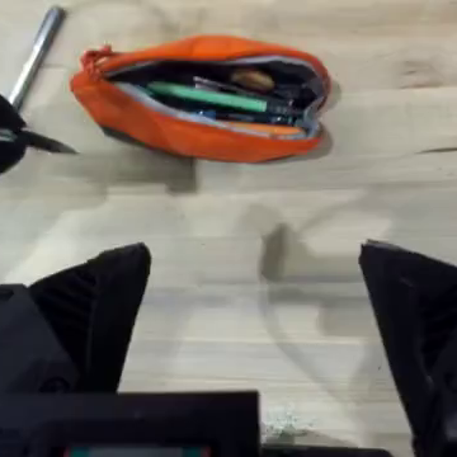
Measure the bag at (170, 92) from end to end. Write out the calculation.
True size ≈ 21.4 cm
Edges: (71, 82), (319, 108)
Size in pixels = √((319 − 71)² + (108 − 82)²) = 249 px
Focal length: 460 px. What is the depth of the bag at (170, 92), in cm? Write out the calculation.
Distance from the camera = focal length × true size / size in pixels = 460 × 21.4 / 249 = 39.5 cm
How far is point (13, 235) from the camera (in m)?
0.49
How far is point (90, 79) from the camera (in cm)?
38.0
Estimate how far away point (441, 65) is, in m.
0.42
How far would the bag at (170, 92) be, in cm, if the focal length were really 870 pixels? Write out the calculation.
Distance from the camera = focal length × true size / size in pixels = 870 × 21.4 / 249 = 74.8 cm
